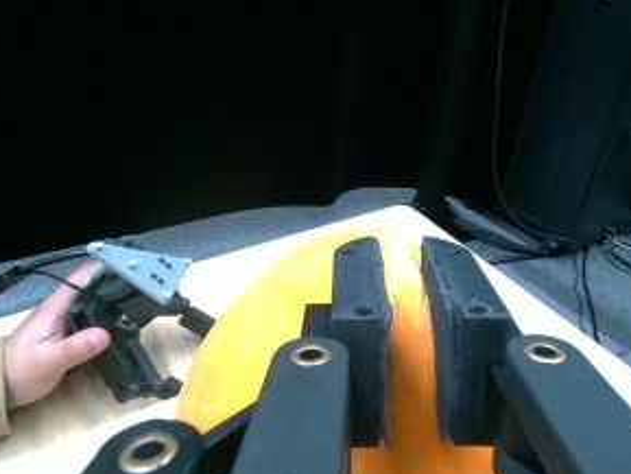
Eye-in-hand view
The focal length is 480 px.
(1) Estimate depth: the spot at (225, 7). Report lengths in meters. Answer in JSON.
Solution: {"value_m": 1.27}
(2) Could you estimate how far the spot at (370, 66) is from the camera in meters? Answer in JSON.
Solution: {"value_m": 1.55}
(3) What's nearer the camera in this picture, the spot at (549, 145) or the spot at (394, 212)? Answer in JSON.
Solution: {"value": "spot at (394, 212)"}
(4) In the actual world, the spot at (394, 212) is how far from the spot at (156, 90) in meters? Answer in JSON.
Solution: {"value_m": 0.88}
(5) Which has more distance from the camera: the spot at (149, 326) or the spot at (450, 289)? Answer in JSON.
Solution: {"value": "spot at (149, 326)"}
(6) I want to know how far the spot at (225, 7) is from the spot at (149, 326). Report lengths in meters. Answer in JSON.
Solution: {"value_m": 1.03}
